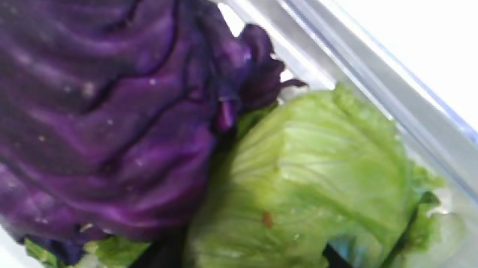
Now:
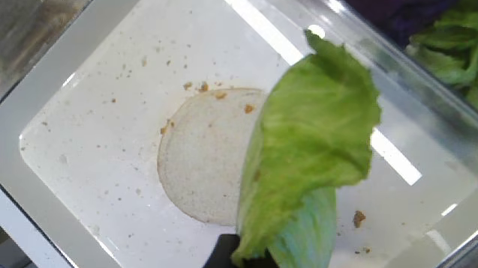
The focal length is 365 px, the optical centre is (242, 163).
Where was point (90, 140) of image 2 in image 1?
out of view
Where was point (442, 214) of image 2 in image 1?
out of view
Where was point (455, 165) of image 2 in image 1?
out of view
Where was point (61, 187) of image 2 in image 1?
out of view
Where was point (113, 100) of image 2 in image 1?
out of view
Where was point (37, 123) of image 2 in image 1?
out of view
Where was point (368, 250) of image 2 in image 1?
out of view
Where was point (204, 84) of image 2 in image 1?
out of view
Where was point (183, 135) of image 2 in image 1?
out of view
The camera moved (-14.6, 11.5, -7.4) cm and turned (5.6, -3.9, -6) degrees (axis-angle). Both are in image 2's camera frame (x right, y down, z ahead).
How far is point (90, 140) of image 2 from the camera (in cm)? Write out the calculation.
Match in image 1: out of view, so can't triangulate
Depth by eye: about 25.6 cm
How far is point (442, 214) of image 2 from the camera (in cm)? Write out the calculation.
Match in image 1: out of view, so can't triangulate
Depth by eye: about 22.7 cm
